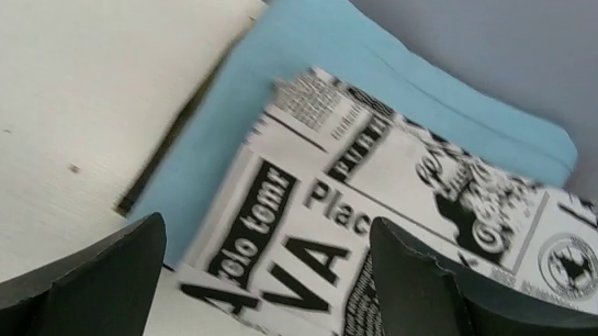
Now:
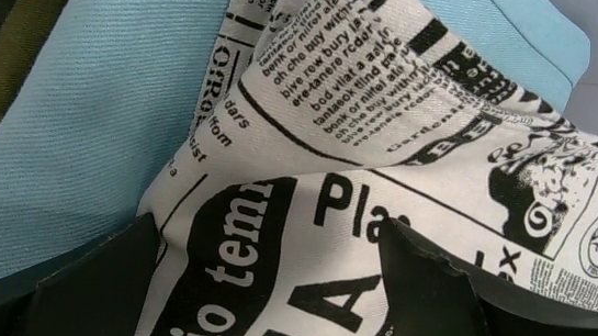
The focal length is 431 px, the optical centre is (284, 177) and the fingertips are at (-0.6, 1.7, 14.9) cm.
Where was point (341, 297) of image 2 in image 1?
[319, 254]
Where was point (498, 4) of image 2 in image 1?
[431, 95]
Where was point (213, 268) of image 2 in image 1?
[244, 218]
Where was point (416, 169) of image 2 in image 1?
[372, 185]
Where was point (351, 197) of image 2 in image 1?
[328, 195]
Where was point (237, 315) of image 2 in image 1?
[259, 250]
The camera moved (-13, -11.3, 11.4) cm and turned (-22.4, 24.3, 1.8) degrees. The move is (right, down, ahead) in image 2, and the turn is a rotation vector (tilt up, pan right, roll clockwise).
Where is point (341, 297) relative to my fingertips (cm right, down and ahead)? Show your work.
Same point in image 1: (319, 254)
Lens distortion: small
Without the rotation = (319, 254) rotated by (22.4, -24.3, -1.8) degrees = (127, 82)
Parallax in y = 82 − 297 = -215 px
Pixels from centre = 82 − 177 = -95 px
Depth = (focal length × move down − pixels from centre × move ahead) / parallax = (431 × (-11.3) − (-95) × 11.4) / (-215) = (-4870.3 − (-1083)) / (-215) = -3787.3 / (-215) = 17.6 cm
Right of the camera = (x − centre x) × depth / focal length = (341 − 284) × 17.6 / 431 = 2.3 cm
Down from the camera = (y − centre y) × depth / focal length = (297 − 177) × 17.6 / 431 = 4.9 cm
Offset = (right, down, depth) − fingertips = (2.3, 4.9, 17.6) − (-0.6, 1.7, 14.9) = (2.9, 3.2, 2.7) cm
Is that point where the fingertips would close? no
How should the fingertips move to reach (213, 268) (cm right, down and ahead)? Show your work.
Same point in image 1: (244, 218)
Lens distortion: small
Without the rotation = (244, 218) rotated by (22.4, -24.3, -1.8) degrees = (28, 41)
Parallax in y = 41 − 268 = -227 px
Pixels from centre = 41 − 177 = -136 px
Depth = (focal length × move down − pixels from centre × move ahead) / parallax = (431 × (-11.3) − (-136) × 11.4) / (-227) = (-4870.3 − (-1550.4)) / (-227) = -3319.9 / (-227) = 14.6 cm
Right of the camera = (x − centre x) × depth / focal length = (213 − 284) × 14.6 / 431 = -2.4 cm
Down from the camera = (y − centre y) × depth / focal length = (268 − 177) × 14.6 / 431 = 3.1 cm
Offset = (right, down, depth) − fingertips = (-2.4, 3.1, 14.6) − (-0.6, 1.7, 14.9) = (-1.8, 1.4, -0.3) cm
Is that point where the fingertips would close? yes
